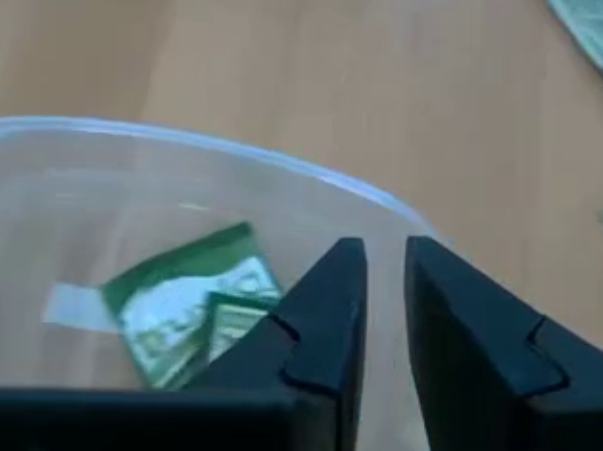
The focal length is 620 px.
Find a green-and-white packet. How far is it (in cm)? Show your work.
Location: (154, 296)
Edges: (126, 341), (269, 271)
Span in the image = sqrt((269 - 126)^2 + (341 - 271)^2) = 159 px
True span ≈ 4.6 cm
Depth = focal length * true span / span in the image = 620 * 4.6 / 159 = 17.9 cm
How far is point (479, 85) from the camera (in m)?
0.229
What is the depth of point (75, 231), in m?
0.198
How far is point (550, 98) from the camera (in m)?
0.232
